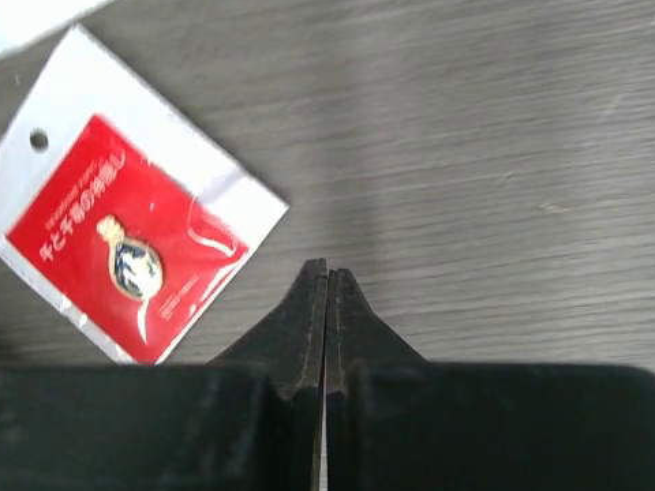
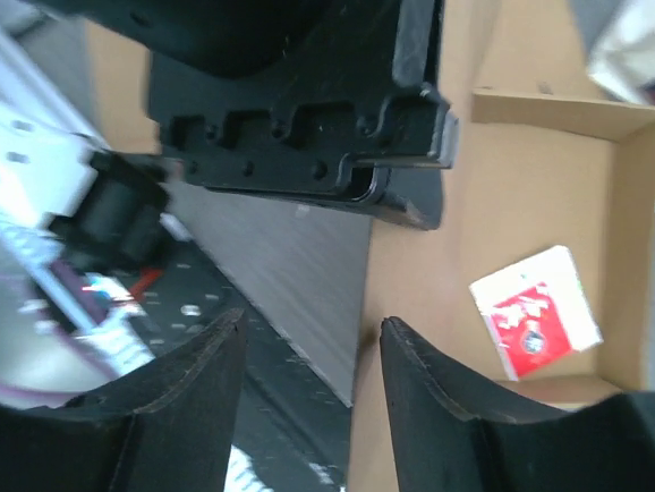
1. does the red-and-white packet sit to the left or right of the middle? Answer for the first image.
left
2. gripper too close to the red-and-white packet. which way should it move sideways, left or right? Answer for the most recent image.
left
